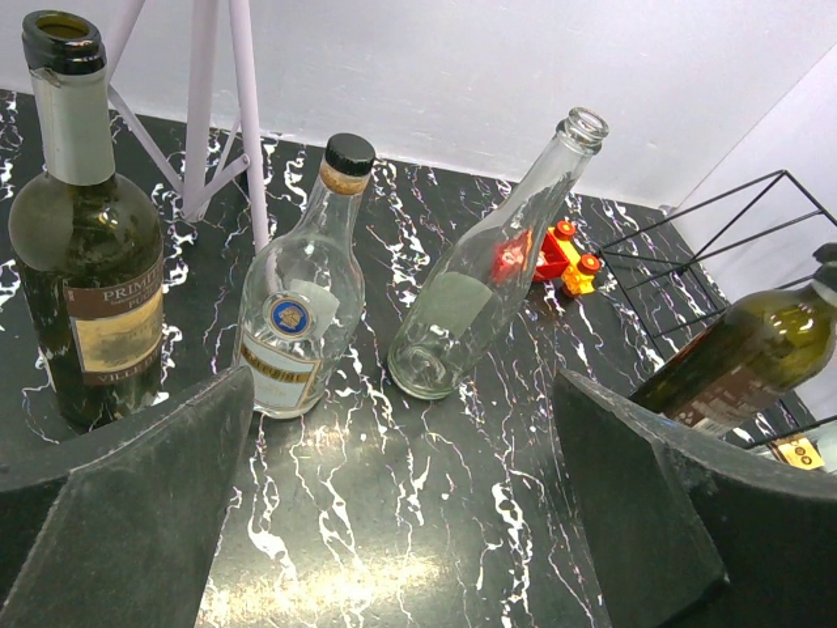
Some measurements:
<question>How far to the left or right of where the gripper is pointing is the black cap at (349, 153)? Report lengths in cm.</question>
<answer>left 3.2 cm</answer>
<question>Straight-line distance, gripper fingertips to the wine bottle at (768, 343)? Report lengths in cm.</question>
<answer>33.1 cm</answer>
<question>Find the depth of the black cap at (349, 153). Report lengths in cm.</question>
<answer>28.8 cm</answer>
